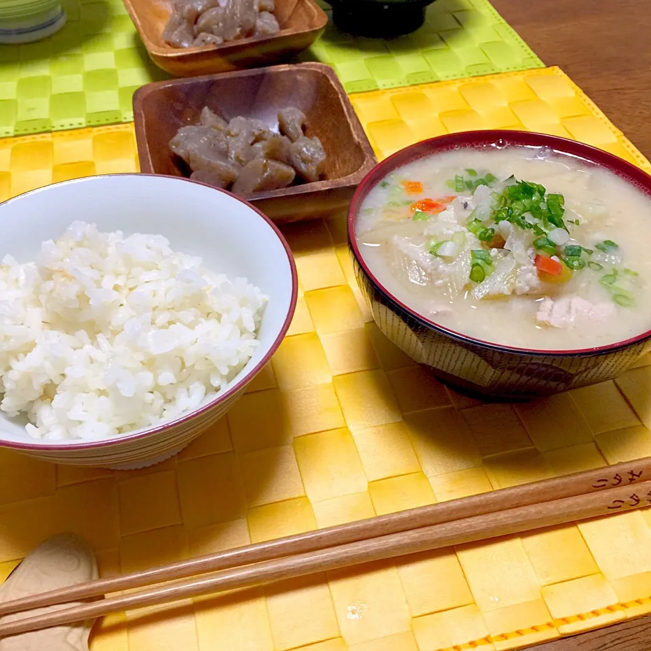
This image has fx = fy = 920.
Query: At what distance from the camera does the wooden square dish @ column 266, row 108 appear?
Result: From the lens, the wooden square dish @ column 266, row 108 is about 40.6 cm away.
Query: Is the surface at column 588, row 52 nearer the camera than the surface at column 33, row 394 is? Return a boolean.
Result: False
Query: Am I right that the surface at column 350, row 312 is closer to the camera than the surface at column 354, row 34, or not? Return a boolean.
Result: True
